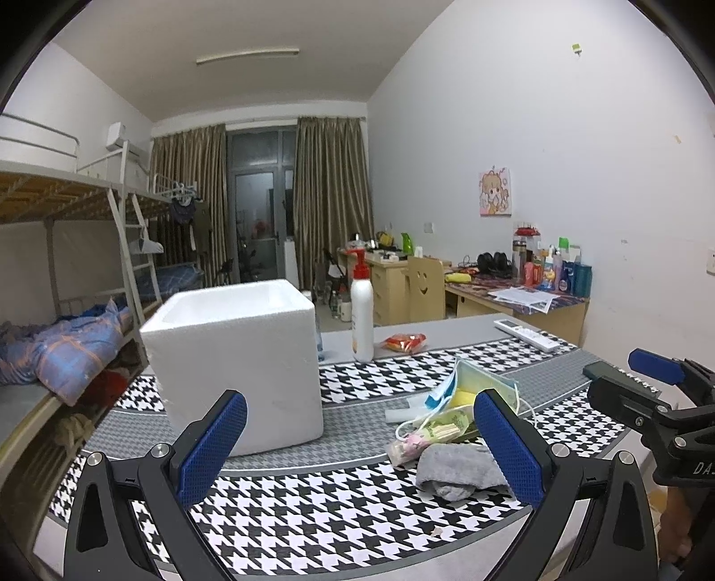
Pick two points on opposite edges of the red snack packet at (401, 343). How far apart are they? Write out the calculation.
Physical span ≈ 7.8 cm
Endpoints: (382, 343), (421, 344)
Span in pixels = √((421 - 382)² + (344 - 343)²) = 39 px
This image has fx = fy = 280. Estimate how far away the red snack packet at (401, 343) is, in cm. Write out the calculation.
Depth = focal length × physical span / span in pixels = 280 × 7.8 / 39 = 56.0 cm
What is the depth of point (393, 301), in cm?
200.2
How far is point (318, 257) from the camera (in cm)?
378.3
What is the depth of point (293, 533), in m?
0.17
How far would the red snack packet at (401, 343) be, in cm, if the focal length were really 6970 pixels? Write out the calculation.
Depth = focal length × physical span / span in pixels = 6970 × 7.8 / 39 = 1394.0 cm
